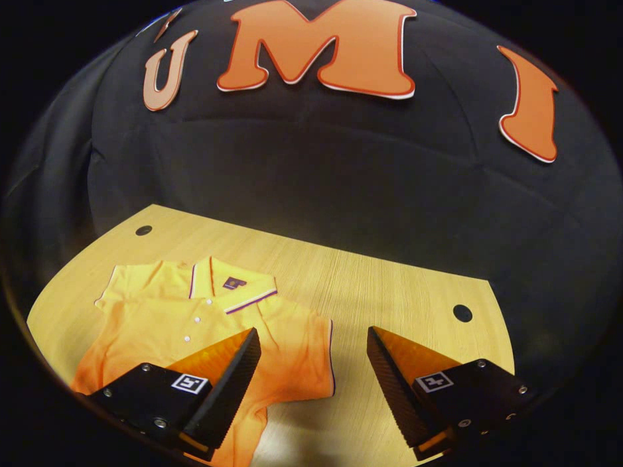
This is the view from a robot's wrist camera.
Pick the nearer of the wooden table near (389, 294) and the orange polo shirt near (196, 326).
The orange polo shirt is the nearer one.
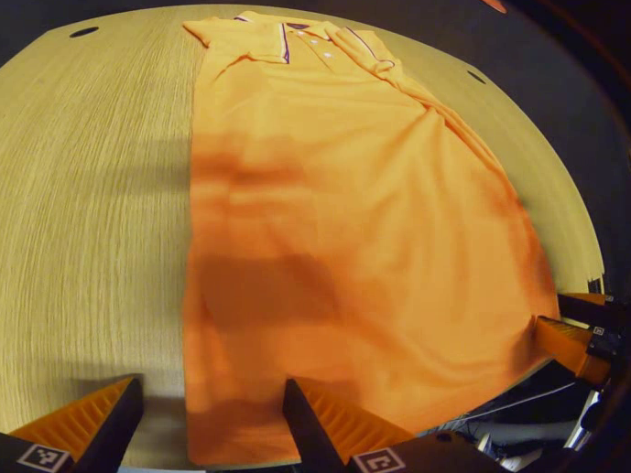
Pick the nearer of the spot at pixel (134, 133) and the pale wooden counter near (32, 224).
The pale wooden counter near (32, 224) is the nearer one.
